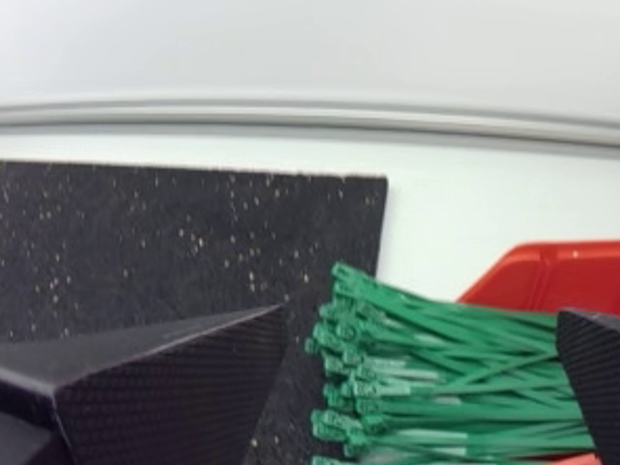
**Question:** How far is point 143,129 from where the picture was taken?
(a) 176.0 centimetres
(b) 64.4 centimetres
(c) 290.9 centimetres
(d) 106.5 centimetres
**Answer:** b

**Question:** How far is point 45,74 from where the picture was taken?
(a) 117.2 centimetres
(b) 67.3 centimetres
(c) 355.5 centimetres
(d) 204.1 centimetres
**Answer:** b

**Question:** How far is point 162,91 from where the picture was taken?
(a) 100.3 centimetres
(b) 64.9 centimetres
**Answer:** b

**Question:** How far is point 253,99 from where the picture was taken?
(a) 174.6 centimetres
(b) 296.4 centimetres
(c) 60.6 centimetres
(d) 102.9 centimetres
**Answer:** c

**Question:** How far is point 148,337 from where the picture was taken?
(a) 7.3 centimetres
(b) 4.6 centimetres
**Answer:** a

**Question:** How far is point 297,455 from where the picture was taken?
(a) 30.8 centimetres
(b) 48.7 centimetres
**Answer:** a

